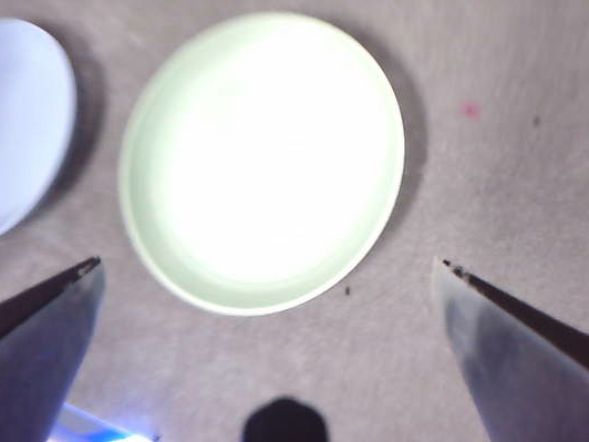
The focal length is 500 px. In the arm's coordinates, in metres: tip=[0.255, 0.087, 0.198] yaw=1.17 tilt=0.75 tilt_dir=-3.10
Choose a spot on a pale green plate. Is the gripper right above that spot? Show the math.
Pale green plate: at (261, 160)
Spot straight below the gripper: (387, 302)
Offset right in the image ≈ -0.082 m
Offset up in the image ≈ 0.096 m
Image right, in the arm's axes = (cos(yaw), sin(yaw)) = (cos(1.17), sin(1.17)) = (0.390, 0.921)
Image up, in the arm's axes = (-sin(yaw), cos(yaw)) = (-0.921, 0.390)
Move = offset right × image right + offset up × image up = -0.082 × (0.390, 0.921) + 0.096 × (-0.921, 0.390) = (-0.120, -0.038) m
New position = tip + move = (0.255, 0.087) + (-0.120, -0.038) = (0.135, 0.049) m
Length of the move = √((-0.120)² + (-0.038)²) = 0.126 m
Lined up (within 0.02 m)? 0.126 ≥ 0.02, so no
